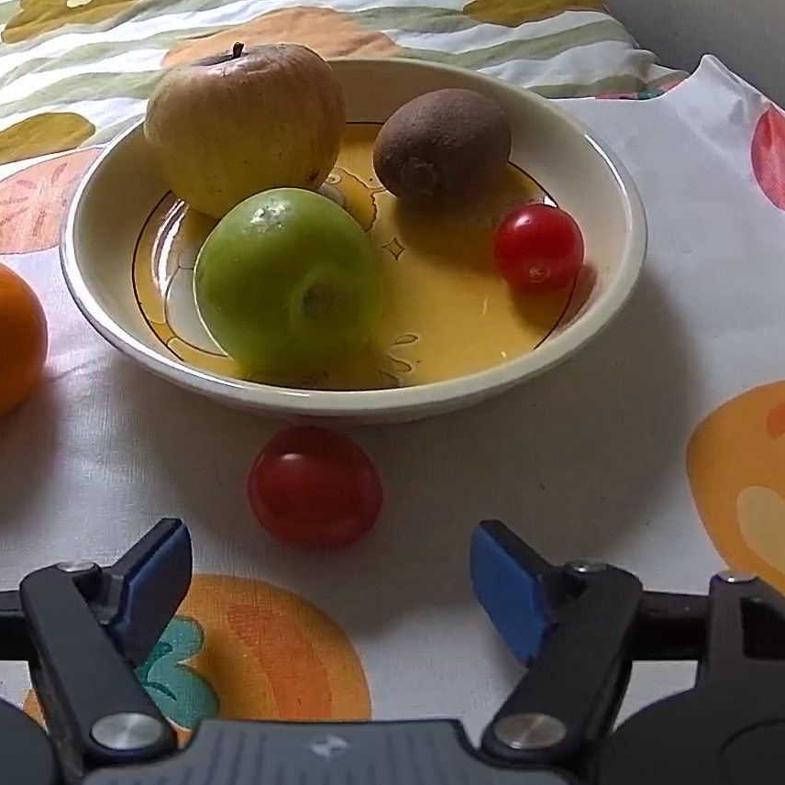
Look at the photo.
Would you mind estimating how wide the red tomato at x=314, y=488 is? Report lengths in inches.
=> 1.3 inches
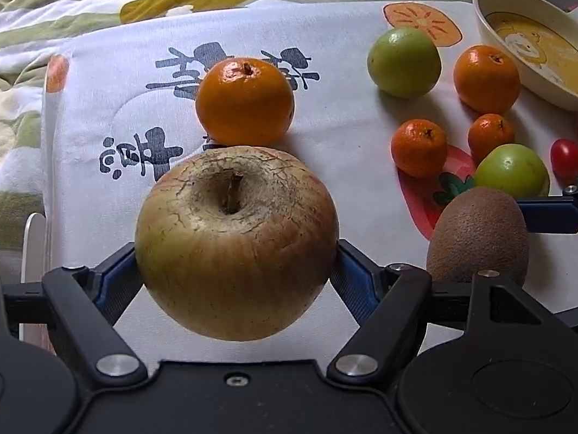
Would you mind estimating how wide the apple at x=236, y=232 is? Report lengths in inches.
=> 2.5 inches
